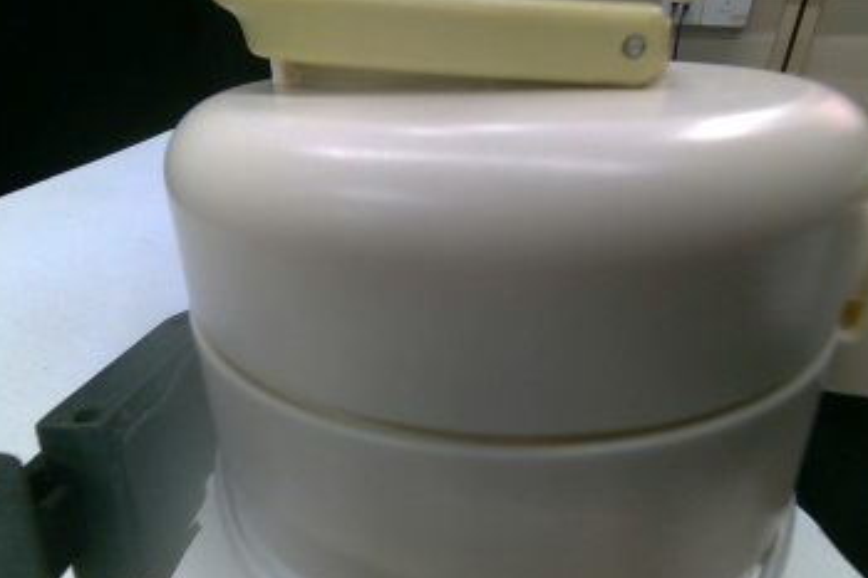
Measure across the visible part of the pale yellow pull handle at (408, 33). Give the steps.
Real size ≈ 4.4 cm
Edges: (245, 26), (669, 45)
Size in pixels = √((669 − 245)² + (45 − 26)²) = 424 px
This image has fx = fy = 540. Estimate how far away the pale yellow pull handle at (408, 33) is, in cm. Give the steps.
Depth = focal length × real size ÷ size in pixels = 540 × 4.4 ÷ 424 = 5.6 cm
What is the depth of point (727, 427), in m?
0.06
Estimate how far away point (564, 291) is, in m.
0.04
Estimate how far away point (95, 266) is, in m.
0.27
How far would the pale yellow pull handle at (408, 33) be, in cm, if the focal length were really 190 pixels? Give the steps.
Depth = focal length × real size ÷ size in pixels = 190 × 4.4 ÷ 424 = 2.0 cm
